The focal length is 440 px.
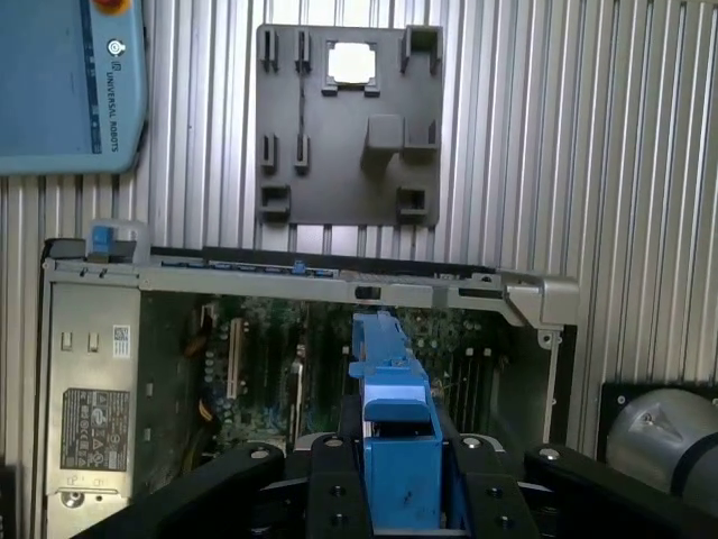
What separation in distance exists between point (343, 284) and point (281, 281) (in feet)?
0.156

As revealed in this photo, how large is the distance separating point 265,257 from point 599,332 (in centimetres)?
40.1

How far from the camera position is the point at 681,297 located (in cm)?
52.5

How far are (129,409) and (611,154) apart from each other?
0.561 m

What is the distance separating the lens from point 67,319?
0.332 metres

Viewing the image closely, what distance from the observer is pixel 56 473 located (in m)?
0.339

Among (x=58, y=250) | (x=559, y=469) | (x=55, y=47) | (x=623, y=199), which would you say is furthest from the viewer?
(x=623, y=199)

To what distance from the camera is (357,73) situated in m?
0.472

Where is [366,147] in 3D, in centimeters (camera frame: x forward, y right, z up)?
(37.7, 0.7, 10.8)

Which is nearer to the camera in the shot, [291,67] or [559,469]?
[559,469]

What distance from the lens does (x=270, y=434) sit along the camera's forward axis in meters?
0.496

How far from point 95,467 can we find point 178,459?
9.9 centimetres

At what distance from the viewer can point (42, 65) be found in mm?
451

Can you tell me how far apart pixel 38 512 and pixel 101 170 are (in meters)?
0.318

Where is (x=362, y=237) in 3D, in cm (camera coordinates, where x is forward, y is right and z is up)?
(50.5, 0.5, 4.2)

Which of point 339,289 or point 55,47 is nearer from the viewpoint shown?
point 339,289

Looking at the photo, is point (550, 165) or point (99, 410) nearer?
point (99, 410)

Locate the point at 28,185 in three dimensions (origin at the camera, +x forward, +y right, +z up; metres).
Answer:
(0.489, -0.369, 0.099)

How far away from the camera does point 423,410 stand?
4.73 inches

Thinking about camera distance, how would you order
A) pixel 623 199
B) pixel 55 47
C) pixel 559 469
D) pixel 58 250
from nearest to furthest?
pixel 559 469, pixel 58 250, pixel 55 47, pixel 623 199

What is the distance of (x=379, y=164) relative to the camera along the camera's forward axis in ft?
1.614

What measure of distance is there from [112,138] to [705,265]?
688 millimetres

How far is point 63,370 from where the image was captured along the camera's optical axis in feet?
1.097
